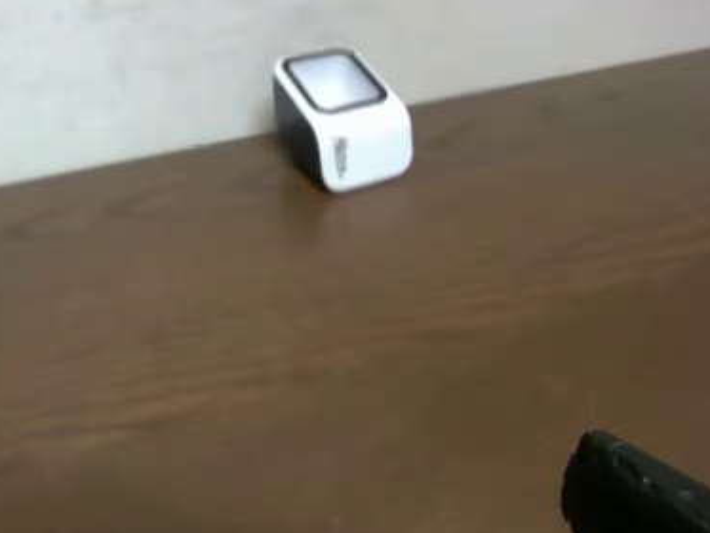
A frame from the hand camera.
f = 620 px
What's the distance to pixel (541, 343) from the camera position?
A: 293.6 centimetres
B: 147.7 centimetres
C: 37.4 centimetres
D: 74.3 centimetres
C
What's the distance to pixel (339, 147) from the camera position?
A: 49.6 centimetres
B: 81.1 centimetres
A
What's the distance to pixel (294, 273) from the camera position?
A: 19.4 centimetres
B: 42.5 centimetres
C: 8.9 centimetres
B
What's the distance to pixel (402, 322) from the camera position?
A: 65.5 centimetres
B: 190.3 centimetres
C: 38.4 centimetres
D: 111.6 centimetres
C
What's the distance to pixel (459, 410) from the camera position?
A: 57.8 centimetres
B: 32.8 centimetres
B
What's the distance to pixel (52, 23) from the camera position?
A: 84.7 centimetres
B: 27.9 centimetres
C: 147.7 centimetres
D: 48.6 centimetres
D
